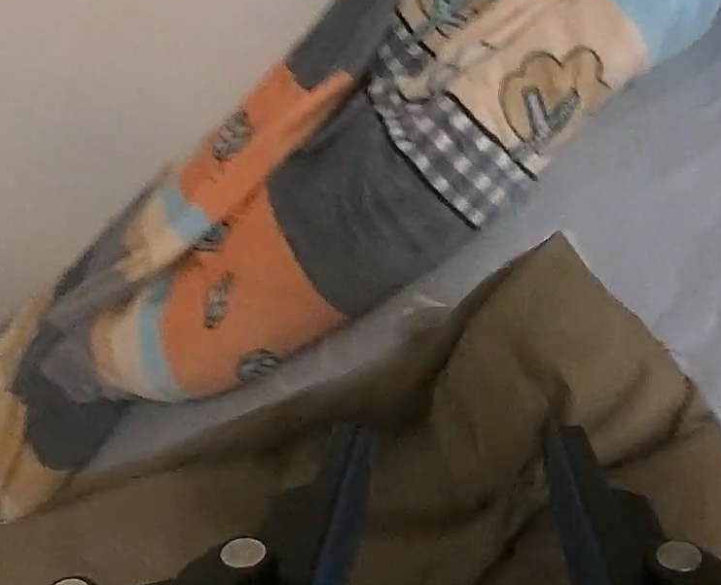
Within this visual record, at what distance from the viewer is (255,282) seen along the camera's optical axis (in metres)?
0.488

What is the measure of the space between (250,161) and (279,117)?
52 millimetres

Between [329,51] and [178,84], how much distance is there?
43.5cm

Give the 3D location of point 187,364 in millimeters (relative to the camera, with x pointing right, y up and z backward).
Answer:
(-157, -64, -525)

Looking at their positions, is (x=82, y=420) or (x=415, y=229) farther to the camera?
(x=82, y=420)

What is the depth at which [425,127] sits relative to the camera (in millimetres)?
432

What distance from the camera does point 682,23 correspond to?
0.371 m

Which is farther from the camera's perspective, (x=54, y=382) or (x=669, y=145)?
(x=54, y=382)

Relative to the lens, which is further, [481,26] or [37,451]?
[37,451]

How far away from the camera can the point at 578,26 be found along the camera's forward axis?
377 millimetres

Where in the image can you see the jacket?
(514, 391)

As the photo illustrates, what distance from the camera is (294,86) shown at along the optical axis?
56.9 centimetres

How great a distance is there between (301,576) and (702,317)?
281 mm

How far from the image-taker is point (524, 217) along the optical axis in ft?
1.418

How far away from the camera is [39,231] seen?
1017 mm

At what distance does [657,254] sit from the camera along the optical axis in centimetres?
33.3

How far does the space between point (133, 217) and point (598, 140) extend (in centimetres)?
53.5

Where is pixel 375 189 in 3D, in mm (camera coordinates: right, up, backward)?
(10, 76, -443)
